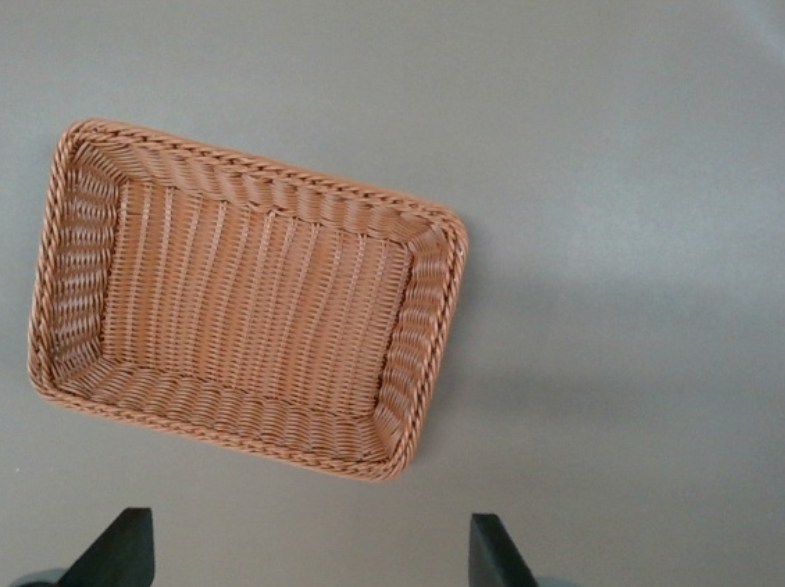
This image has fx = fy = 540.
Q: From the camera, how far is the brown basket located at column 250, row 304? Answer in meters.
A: It's 0.510 m away.
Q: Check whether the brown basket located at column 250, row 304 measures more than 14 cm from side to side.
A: Yes.
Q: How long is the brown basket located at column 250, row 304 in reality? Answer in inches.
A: Maybe 13.6 in.
